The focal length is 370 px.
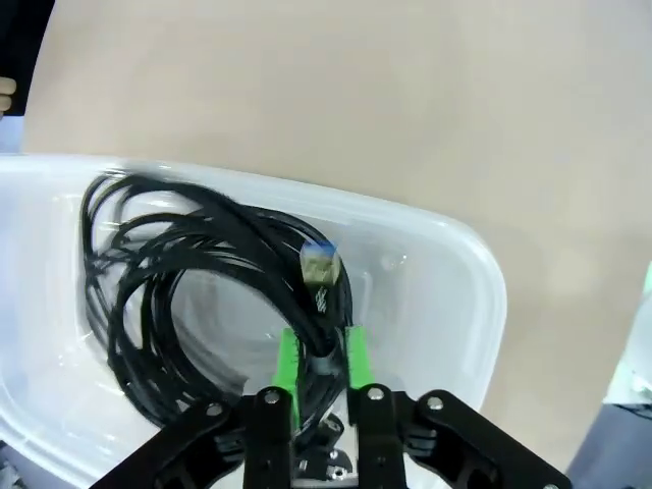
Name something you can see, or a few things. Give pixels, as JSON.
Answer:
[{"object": "silver connector", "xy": [319, 263]}]

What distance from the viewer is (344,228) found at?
241 millimetres

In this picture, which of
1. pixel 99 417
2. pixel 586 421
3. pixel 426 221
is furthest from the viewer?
pixel 586 421

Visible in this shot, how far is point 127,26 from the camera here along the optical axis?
0.234 meters

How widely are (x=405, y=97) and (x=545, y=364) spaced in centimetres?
24.3

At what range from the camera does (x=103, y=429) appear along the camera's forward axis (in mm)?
244

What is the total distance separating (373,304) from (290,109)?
14.7cm

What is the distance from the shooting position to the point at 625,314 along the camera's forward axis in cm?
25.3

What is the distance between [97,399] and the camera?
0.263 meters

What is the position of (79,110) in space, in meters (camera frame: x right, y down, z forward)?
(-0.209, -0.119, 0.249)

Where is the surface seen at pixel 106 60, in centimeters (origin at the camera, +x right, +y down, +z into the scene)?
(-18.3, -15.8, 24.0)

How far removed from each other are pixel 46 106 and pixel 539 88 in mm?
418

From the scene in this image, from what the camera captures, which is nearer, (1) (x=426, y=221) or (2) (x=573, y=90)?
(1) (x=426, y=221)

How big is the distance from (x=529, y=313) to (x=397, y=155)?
161mm

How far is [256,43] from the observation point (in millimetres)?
235

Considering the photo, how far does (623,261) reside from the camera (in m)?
0.245

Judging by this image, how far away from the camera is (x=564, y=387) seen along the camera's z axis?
268 millimetres
